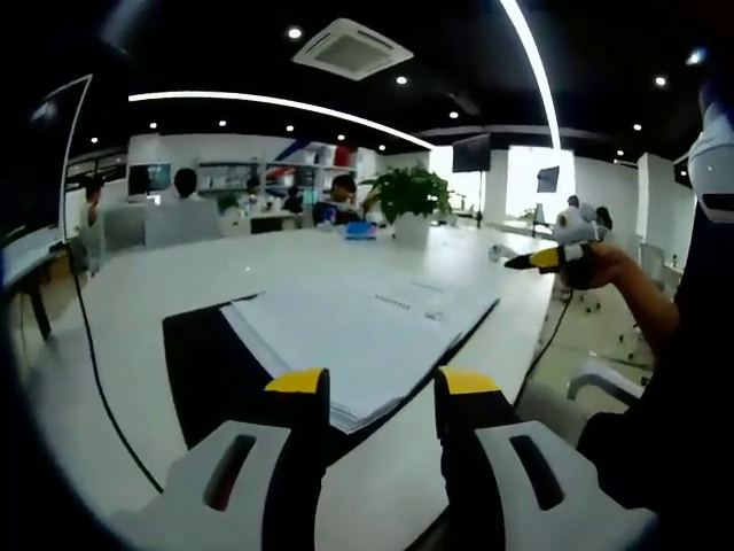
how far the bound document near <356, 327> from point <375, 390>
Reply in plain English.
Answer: In the real scene, the bound document near <356, 327> and point <375, 390> are separated by 0.119 m, point to point.
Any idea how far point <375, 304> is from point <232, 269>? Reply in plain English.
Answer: The distance of point <375, 304> from point <232, 269> is about 0.390 m.
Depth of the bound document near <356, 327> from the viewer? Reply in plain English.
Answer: Along the camera's viewing axis, the bound document near <356, 327> is 0.306 m out.
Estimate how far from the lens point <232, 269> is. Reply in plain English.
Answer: Point <232, 269> sits 0.523 m from the camera.
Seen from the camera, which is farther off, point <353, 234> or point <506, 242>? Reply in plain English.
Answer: Between point <353, 234> and point <506, 242>, the more distant from the lens is point <506, 242>.
